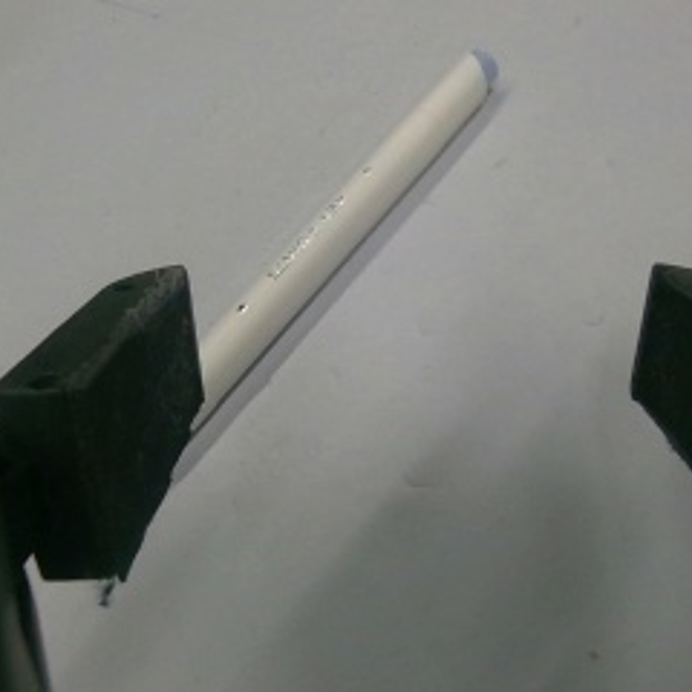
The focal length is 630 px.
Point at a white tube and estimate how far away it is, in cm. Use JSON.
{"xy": [243, 333], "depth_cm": 14.6}
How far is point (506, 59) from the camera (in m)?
0.189
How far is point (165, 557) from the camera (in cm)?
13.3
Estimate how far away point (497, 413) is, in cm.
13.0
